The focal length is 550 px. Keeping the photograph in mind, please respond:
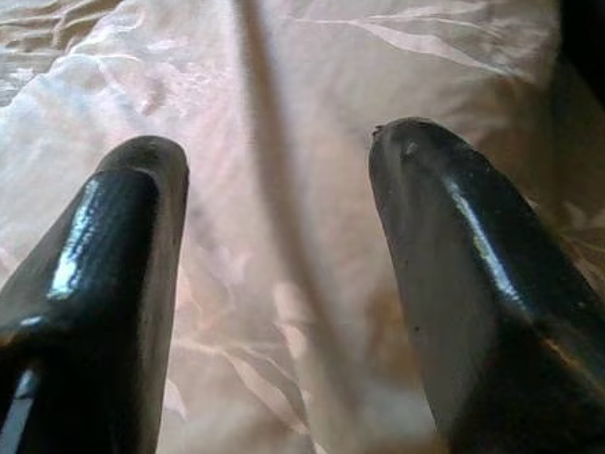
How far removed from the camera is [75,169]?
29.5 centimetres

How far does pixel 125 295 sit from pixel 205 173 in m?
0.21

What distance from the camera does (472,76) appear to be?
0.30 m

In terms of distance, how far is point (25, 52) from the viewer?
1.963 ft

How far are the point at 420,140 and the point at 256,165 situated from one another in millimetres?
181

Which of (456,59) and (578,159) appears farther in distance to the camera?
(578,159)

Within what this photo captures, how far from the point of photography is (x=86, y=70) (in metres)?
0.37

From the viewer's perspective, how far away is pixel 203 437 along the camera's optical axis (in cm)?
18.2

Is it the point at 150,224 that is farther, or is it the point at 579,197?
the point at 579,197

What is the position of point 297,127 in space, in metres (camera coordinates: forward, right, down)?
(0.284, -0.003, -0.052)

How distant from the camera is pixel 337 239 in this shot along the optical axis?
230mm

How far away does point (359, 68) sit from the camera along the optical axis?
0.32 metres

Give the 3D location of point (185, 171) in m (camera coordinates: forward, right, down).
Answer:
(0.097, -0.021, -0.010)

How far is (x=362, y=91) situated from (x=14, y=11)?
561 millimetres

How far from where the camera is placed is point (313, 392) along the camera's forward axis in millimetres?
183

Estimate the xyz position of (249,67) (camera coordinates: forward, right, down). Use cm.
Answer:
(32.1, -3.2, -9.6)

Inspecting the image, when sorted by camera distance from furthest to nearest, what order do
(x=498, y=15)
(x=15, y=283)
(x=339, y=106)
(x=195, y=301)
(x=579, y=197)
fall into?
(x=579, y=197) > (x=498, y=15) > (x=339, y=106) > (x=195, y=301) > (x=15, y=283)

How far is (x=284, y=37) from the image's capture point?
35.3 centimetres

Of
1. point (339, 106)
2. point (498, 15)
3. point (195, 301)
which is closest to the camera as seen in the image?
point (195, 301)

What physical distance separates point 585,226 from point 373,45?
0.643ft

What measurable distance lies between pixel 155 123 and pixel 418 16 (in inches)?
7.01

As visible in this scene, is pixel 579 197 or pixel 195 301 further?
pixel 579 197

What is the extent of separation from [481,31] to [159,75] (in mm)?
204
